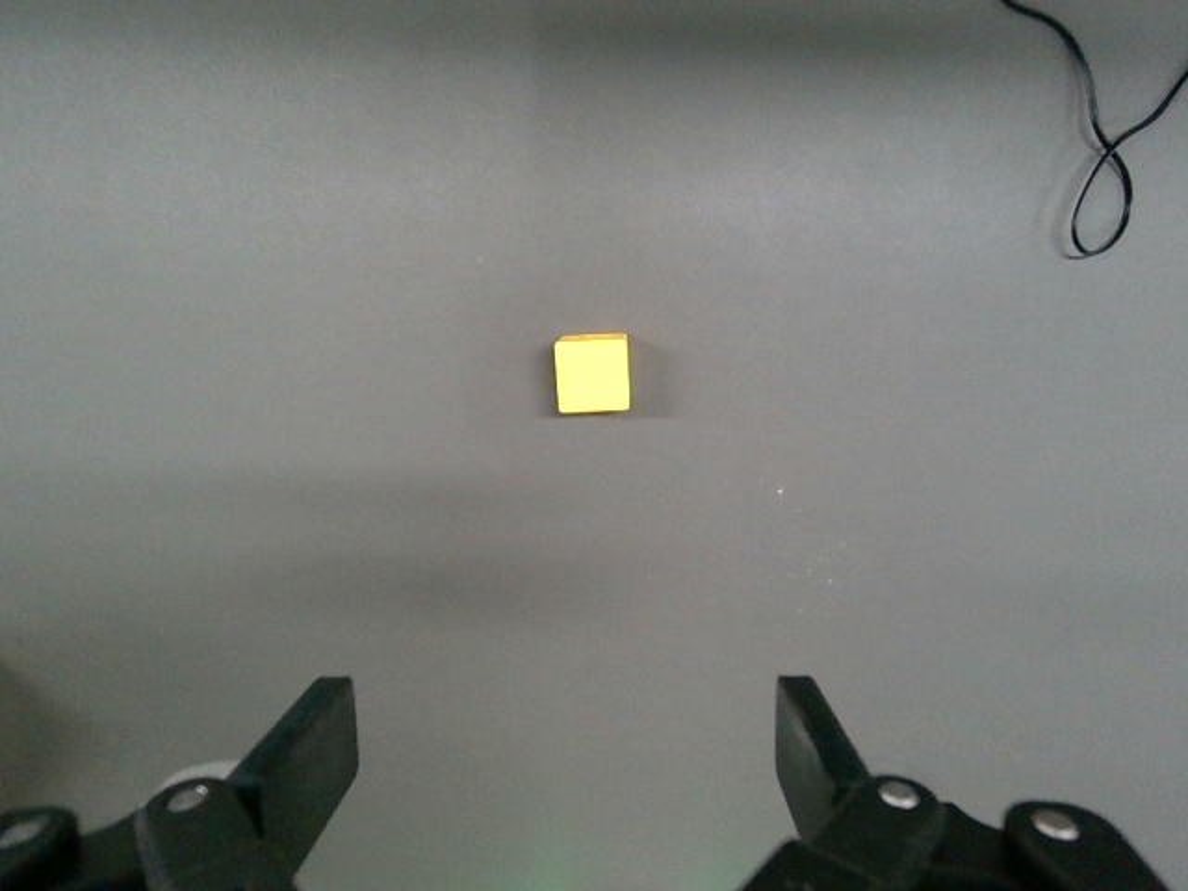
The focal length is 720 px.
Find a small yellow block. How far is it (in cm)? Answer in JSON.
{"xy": [591, 361], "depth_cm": 48.9}
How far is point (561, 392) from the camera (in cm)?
49.4
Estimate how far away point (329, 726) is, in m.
0.138
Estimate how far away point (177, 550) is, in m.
0.585
